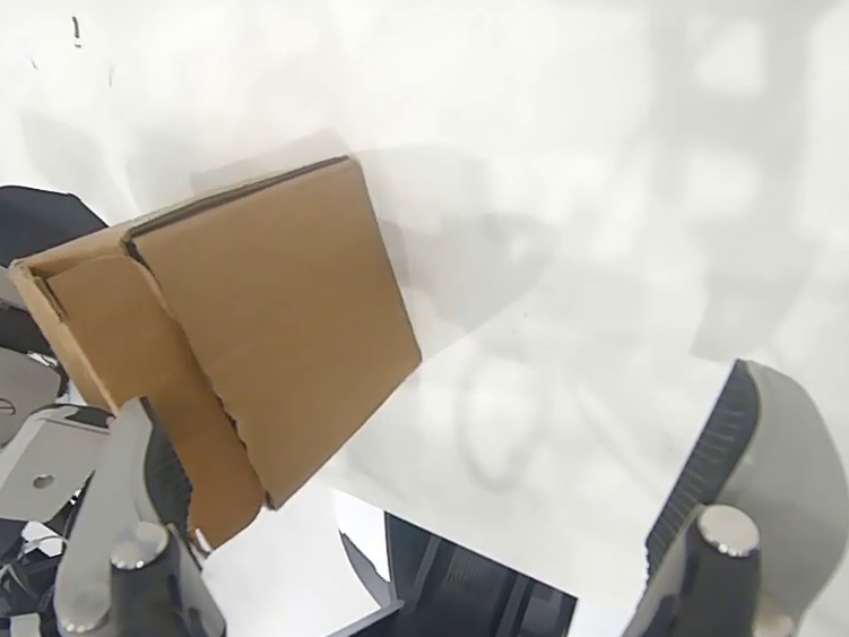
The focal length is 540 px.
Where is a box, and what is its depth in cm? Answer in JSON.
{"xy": [251, 310], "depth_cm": 13.5}
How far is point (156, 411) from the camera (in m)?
0.120
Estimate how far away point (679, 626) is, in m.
0.064
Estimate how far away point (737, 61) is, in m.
0.113
